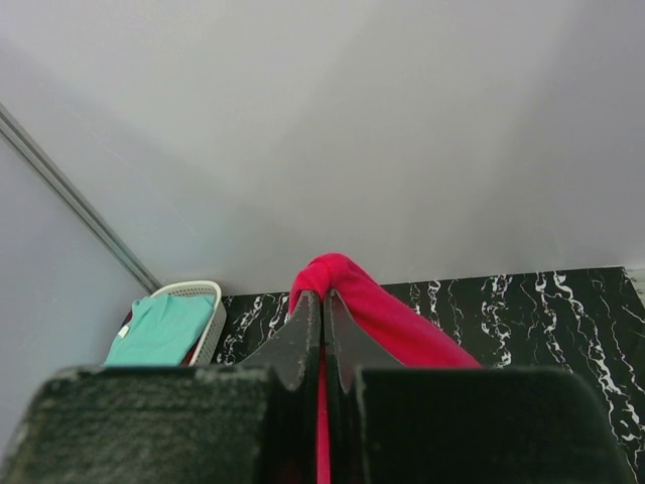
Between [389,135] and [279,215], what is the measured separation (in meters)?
0.295

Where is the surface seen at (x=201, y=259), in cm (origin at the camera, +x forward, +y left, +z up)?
(99.5, 31.6, -3.4)

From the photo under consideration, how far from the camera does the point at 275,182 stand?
0.780m

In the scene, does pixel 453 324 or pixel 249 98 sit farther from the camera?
pixel 453 324

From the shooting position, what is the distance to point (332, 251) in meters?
0.900

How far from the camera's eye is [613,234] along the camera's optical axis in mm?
745

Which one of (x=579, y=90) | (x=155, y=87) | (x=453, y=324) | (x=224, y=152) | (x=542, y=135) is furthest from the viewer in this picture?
(x=453, y=324)

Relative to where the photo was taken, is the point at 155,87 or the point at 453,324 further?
the point at 453,324

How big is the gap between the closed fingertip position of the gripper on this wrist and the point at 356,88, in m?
0.545

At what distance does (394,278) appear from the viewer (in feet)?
3.067

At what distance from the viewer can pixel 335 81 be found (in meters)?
0.618

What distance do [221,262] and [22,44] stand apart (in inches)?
22.10

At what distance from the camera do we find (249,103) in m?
0.667

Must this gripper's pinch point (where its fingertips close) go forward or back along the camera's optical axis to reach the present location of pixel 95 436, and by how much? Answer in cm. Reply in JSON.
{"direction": "back", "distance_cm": 11.6}

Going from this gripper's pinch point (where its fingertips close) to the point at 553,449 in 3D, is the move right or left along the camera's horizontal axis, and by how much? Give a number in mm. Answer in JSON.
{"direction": "right", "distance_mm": 20}

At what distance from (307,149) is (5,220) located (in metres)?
0.608

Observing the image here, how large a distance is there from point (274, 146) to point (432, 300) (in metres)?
0.474

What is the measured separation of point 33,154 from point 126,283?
368 mm

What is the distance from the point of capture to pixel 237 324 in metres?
1.001

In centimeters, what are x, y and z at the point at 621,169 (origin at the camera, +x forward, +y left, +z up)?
(65.0, -49.1, 12.7)

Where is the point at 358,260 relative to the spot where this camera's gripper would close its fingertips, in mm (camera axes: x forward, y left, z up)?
(760, -75, -14)

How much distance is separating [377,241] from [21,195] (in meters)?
0.739

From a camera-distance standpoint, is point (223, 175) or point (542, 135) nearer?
point (542, 135)

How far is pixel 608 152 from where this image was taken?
632 mm

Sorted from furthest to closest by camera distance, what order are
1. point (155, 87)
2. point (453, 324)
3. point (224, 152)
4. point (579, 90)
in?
point (453, 324) > point (224, 152) > point (155, 87) > point (579, 90)

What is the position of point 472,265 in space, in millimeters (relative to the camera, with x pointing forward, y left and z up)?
(864, -320, -43)

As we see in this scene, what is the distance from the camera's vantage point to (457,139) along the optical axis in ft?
2.156
